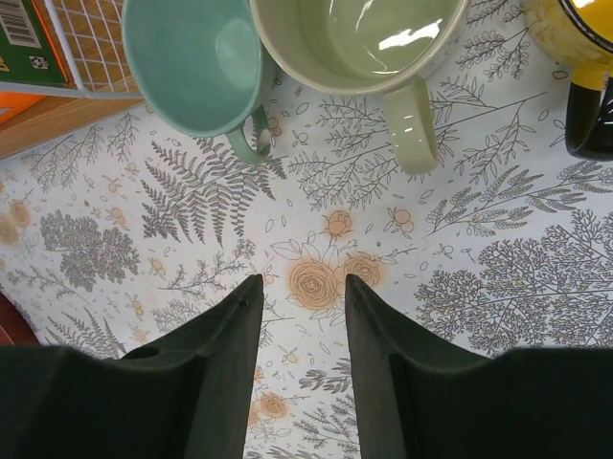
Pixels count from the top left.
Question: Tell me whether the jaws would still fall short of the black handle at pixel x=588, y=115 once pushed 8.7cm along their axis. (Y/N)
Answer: N

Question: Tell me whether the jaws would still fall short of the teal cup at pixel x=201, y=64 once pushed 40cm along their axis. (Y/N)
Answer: N

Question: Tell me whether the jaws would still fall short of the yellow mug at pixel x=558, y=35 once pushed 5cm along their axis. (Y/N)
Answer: Y

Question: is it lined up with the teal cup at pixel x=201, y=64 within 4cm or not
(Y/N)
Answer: N

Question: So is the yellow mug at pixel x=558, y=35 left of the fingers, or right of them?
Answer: It's right for the yellow mug at pixel x=558, y=35.

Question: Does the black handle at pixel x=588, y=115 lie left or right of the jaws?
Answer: Right, that's it.

